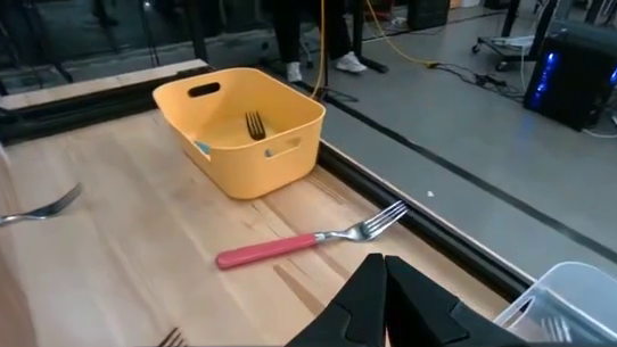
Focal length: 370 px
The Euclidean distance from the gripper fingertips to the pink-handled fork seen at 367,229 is 26.9 cm.
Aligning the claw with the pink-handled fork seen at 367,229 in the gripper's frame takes 0.3 cm to the right and 10.1 cm down.
